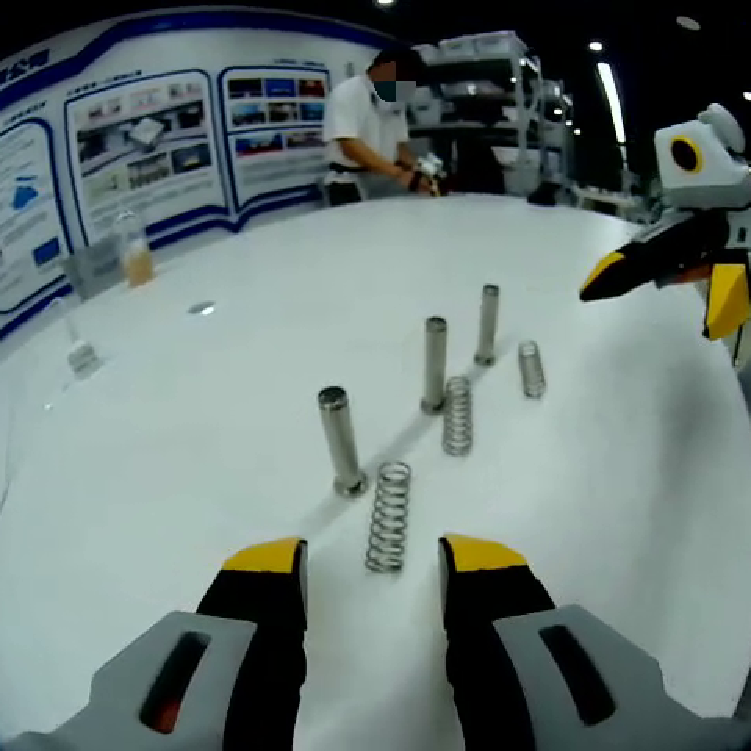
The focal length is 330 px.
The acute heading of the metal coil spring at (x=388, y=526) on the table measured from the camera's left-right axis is 84 degrees.
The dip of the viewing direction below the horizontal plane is 35 degrees.
